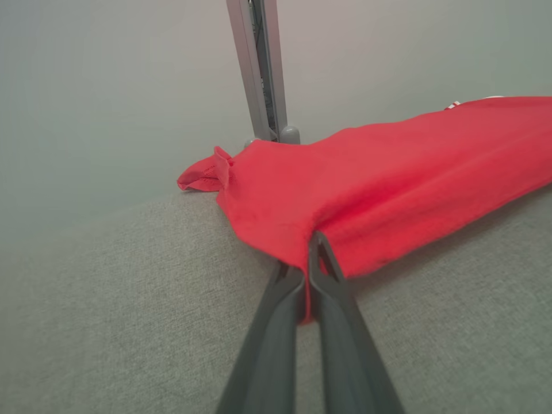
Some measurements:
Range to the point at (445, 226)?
15.7 cm.

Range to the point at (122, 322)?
18.7 cm.

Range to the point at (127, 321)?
18.7 cm.

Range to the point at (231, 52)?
43.4 cm.

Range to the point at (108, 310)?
19.6 cm.

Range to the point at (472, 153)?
17.8 cm.

